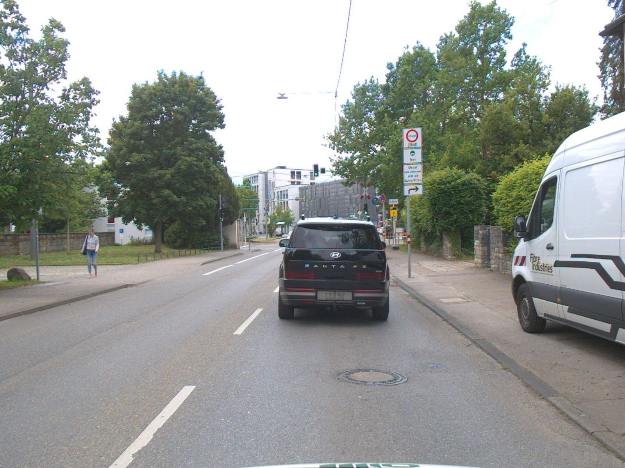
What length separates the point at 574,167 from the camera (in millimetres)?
7409

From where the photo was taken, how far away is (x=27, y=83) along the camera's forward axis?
18.2 metres

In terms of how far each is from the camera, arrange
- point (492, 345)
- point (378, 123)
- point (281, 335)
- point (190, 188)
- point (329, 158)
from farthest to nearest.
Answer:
point (329, 158)
point (378, 123)
point (190, 188)
point (281, 335)
point (492, 345)

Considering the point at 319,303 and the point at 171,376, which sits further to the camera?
the point at 319,303

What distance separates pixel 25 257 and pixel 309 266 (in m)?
27.7

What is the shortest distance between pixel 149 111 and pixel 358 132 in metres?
15.9

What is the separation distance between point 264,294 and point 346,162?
32081mm

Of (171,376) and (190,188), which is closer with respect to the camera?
(171,376)

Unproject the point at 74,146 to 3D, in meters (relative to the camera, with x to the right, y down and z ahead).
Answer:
(-6.77, -2.38, 18.18)

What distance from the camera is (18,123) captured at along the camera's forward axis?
17390 mm

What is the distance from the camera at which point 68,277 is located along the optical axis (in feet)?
80.5

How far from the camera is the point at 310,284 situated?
31.7 feet

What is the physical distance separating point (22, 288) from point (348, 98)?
29.9m

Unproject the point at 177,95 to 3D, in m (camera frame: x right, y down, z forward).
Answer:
(-8.52, -8.37, 40.26)

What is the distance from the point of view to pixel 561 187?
25.1 feet

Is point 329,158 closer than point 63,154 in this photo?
No

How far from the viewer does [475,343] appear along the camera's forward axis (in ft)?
28.3

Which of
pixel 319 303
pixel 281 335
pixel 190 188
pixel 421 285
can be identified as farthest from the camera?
pixel 190 188

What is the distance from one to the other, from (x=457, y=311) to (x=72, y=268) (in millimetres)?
22814

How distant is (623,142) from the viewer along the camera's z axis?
625 centimetres

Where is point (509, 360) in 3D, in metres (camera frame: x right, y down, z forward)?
(2.29, 1.40, 7.28)

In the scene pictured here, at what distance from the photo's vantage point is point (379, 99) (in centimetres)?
4639

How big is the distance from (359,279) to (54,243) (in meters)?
38.3
